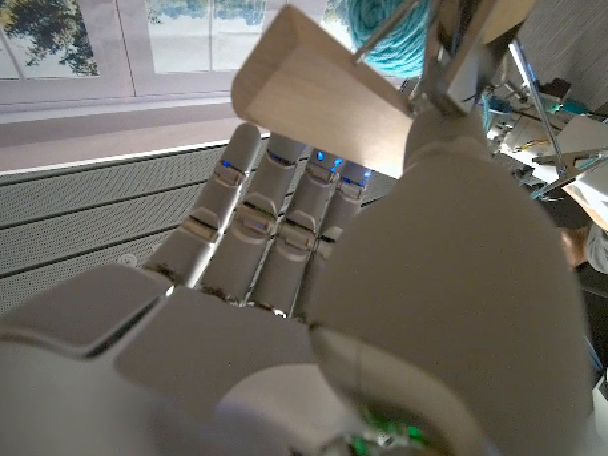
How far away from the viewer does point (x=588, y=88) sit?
The distance from the camera to point (x=588, y=88) is 1.44 meters.
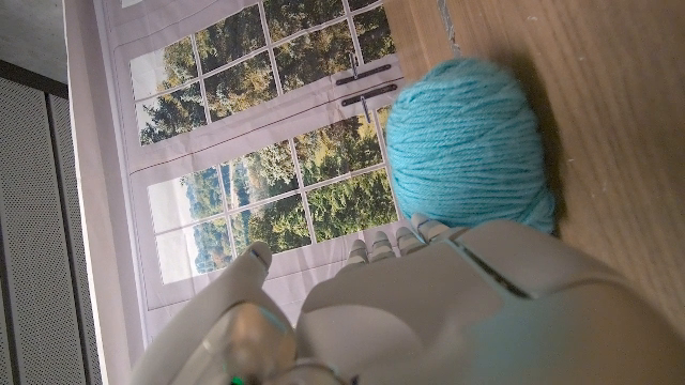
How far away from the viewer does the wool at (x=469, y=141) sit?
The distance from the camera to the wool at (x=469, y=141) is 0.15 meters.
